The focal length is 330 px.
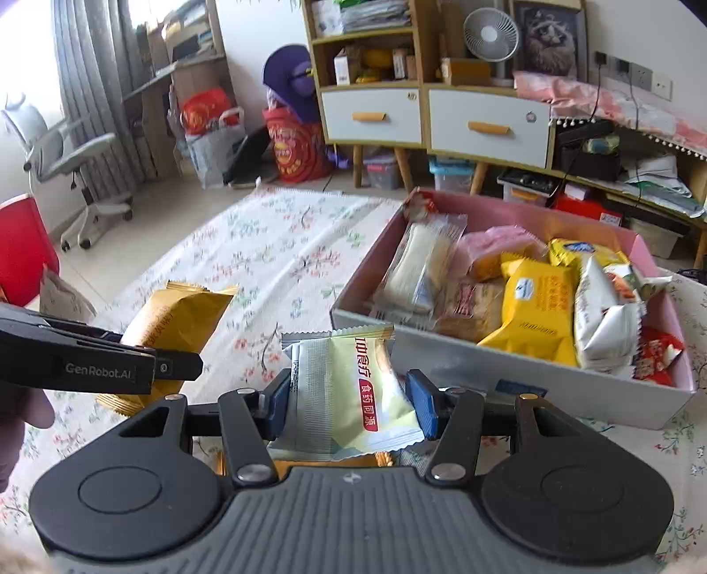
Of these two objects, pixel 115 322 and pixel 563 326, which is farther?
pixel 115 322

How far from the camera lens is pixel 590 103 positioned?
0.581 metres

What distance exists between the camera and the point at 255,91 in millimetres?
1406

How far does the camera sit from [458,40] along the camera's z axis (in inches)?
29.18

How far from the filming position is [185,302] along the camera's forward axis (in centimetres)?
19.2

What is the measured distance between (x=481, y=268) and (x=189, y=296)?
0.722ft

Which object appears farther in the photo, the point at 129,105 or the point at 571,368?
the point at 129,105

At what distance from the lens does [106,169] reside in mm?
1596

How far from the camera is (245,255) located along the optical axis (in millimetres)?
365

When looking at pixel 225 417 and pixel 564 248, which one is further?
pixel 564 248

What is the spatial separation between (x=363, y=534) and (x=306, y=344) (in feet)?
0.321

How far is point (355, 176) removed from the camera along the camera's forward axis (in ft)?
3.943

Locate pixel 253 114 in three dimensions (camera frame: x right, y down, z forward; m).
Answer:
(-0.507, -0.981, 1.482)

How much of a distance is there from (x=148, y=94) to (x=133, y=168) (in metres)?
0.559

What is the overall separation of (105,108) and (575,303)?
2501mm

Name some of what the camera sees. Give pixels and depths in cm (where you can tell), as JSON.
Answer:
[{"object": "pink box", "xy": [507, 384], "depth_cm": 17.3}, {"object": "red chair", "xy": [22, 251]}, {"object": "orange packet", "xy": [327, 463]}, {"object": "floor", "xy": [171, 197], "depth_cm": 159.8}, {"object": "yellow packet", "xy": [185, 313], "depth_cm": 19.3}, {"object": "office chair", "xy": [67, 158]}]

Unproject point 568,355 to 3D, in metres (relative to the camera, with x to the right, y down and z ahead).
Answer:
(0.132, 0.033, 0.165)

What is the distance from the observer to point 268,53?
1212 millimetres
